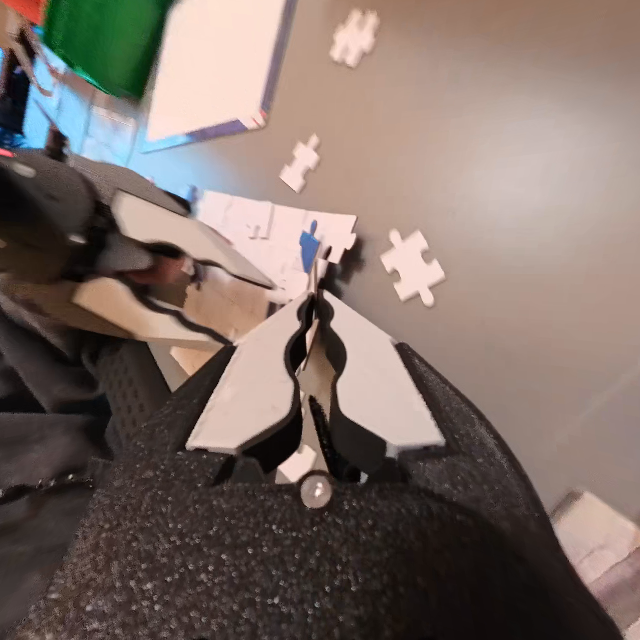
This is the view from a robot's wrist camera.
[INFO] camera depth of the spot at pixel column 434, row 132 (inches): 6
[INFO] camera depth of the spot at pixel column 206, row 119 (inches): 12
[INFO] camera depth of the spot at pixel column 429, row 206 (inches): 6
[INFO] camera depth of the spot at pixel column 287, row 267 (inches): 9
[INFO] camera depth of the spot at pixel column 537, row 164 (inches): 5
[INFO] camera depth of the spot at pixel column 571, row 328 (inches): 5
